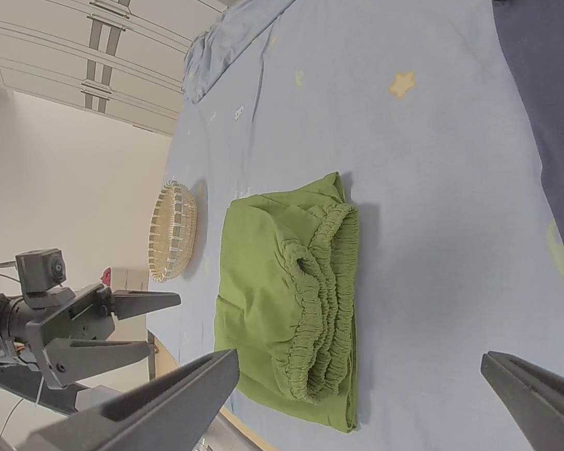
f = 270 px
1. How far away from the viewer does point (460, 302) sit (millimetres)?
about 164mm
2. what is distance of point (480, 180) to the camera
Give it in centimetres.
about 16.5cm
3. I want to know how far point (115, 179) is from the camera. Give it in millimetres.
about 2879mm
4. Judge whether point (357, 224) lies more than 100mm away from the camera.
yep
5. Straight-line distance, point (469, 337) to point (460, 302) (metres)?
about 0.028m
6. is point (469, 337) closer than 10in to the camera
yep
